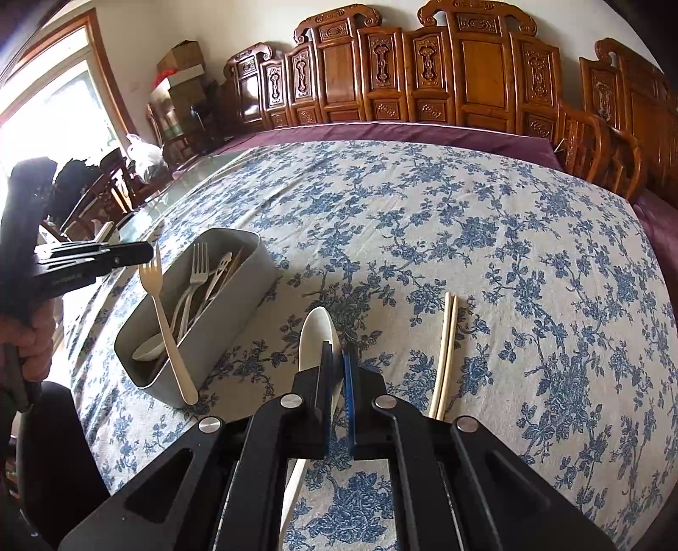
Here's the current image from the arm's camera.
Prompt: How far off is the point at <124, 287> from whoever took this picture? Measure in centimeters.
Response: 39 cm.

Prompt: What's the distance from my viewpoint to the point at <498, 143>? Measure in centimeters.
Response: 68 cm.

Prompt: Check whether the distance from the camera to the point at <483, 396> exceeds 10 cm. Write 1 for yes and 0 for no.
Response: 1

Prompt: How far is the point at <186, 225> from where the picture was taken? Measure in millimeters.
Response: 479 mm.

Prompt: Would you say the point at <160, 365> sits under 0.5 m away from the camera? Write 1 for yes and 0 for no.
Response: 1

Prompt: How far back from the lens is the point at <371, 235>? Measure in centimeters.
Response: 32 cm.

